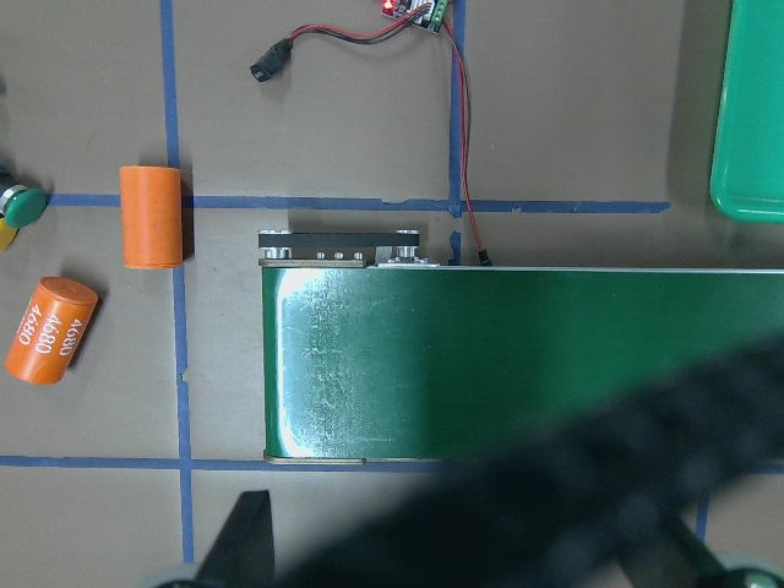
how far in front of the tool tip is the orange cylinder @ (61, 306), along the approach
In centimeters, please. around 30.1 centimetres
Q: lateral offset of the orange cylinder @ (61, 306) from the end effector's fingertips. In centimeters, please. left by 28.5 centimetres
